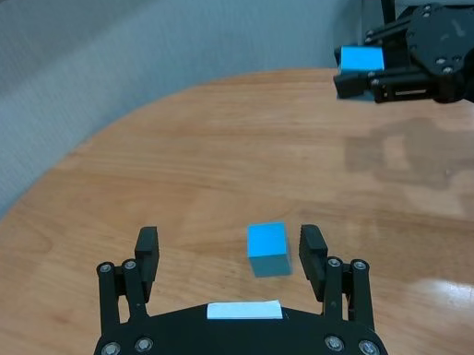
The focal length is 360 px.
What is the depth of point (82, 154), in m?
0.51
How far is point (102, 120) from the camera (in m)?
0.56
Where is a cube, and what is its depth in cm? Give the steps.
Pixel: (268, 249)
Endpoints: (266, 223), (270, 276)
Apparent size = sqrt((270 - 266)**2 + (276 - 223)**2) = 53 px
Real size ~ 4.2 cm
Distance from the camera = focal length * real size / apparent size = 360 * 4.2 / 53 = 28.5 cm
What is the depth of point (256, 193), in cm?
36.4
